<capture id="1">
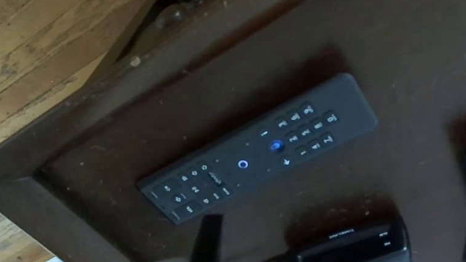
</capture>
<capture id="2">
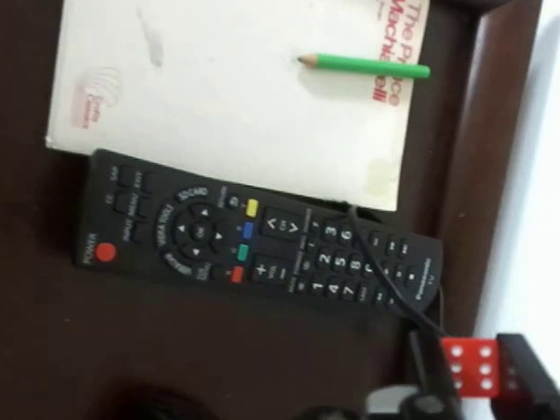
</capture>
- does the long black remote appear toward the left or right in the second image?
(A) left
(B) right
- A
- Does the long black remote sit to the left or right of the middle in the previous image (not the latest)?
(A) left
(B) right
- B
